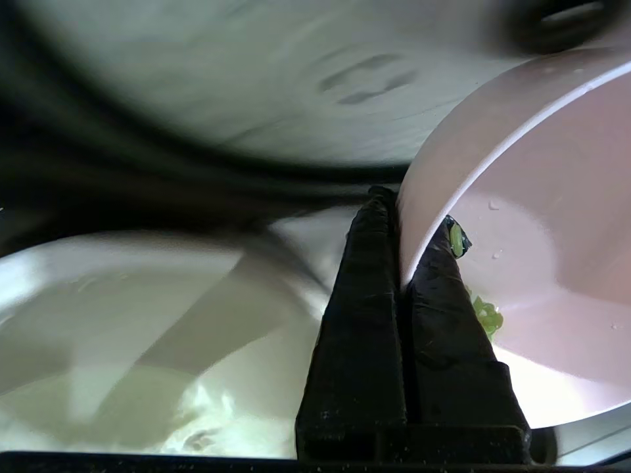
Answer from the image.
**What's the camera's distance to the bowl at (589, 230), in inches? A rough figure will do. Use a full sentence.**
The camera is separated from the bowl at (589, 230) by 6 inches.

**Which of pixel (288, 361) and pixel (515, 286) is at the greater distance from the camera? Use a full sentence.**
Of pixel (288, 361) and pixel (515, 286), the more distant from the viewpoint is pixel (288, 361).

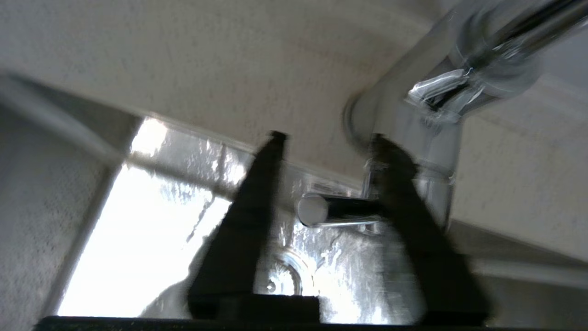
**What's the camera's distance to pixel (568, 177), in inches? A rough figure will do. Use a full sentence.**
The camera is separated from pixel (568, 177) by 9 inches.

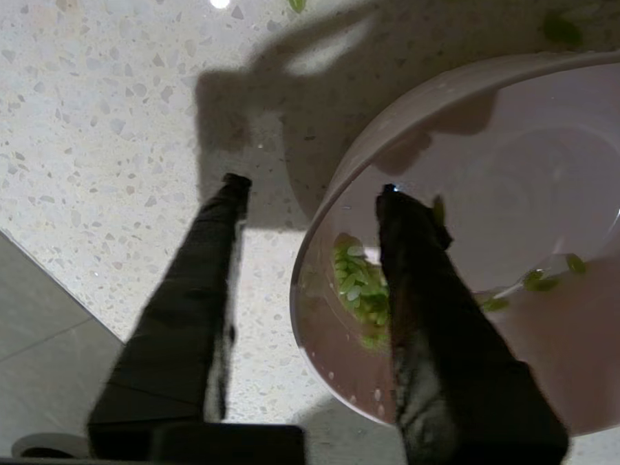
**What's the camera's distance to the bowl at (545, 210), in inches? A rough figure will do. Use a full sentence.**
The camera is separated from the bowl at (545, 210) by 7 inches.

